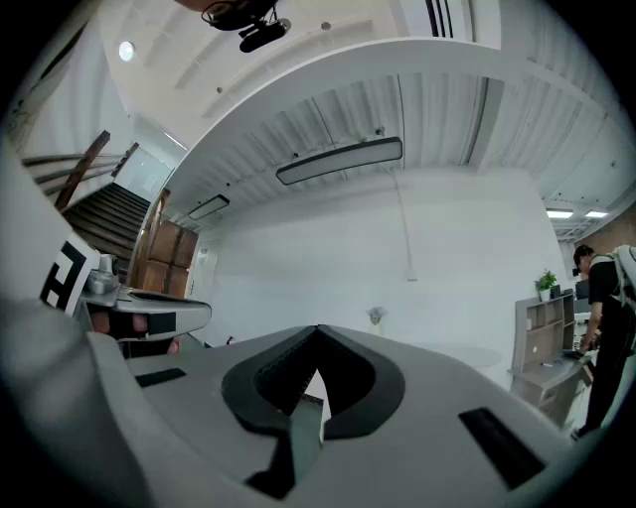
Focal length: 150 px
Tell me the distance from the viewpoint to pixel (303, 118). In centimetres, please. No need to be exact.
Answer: 112 cm
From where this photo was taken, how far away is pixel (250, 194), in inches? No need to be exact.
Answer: 90 in
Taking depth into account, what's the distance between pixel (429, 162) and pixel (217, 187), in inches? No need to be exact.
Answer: 119 in
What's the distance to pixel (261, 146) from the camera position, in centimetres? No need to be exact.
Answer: 142 cm
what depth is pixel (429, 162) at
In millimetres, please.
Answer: 1341 mm
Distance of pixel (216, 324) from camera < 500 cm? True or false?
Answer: True
